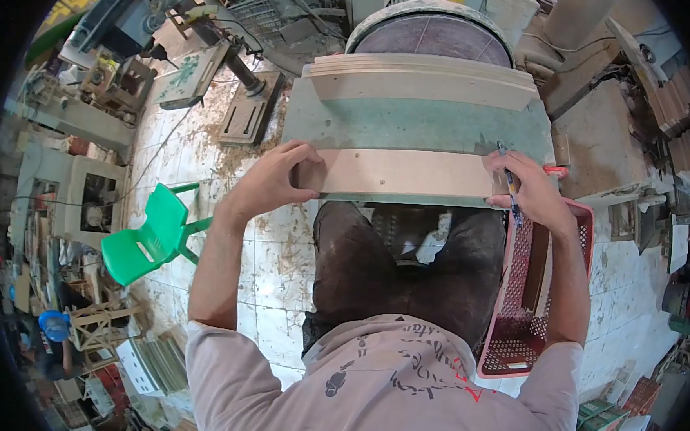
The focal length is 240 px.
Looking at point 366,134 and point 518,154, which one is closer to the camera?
point 518,154

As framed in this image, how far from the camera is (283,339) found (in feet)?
3.170

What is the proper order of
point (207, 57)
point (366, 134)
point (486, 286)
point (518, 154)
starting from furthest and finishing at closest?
point (207, 57)
point (486, 286)
point (366, 134)
point (518, 154)

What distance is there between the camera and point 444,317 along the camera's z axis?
40.2cm

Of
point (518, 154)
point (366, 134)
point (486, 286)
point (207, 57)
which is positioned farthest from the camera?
point (207, 57)

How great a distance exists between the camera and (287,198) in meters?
0.322

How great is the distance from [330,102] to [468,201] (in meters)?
0.282

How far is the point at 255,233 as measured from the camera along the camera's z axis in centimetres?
103.9

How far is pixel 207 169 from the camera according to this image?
1.120 meters

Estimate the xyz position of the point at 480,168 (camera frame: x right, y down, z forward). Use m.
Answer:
(0.208, -0.074, 0.325)

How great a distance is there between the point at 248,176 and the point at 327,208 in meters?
0.366

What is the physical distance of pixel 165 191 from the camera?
2.651 feet

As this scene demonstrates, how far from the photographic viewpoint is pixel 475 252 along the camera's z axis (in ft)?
1.562

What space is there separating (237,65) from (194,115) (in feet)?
1.741

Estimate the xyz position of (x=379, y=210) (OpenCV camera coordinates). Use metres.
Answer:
(0.137, -0.021, 0.948)

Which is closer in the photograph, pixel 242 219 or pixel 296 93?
pixel 242 219

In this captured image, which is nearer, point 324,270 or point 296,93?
point 296,93

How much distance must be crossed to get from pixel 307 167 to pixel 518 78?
0.391m

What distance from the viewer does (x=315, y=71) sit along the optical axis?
32.6 centimetres

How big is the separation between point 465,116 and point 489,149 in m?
0.070

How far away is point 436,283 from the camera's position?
439 mm

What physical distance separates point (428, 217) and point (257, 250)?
748mm

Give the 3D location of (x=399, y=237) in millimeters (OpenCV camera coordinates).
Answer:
(216, 88, 941)
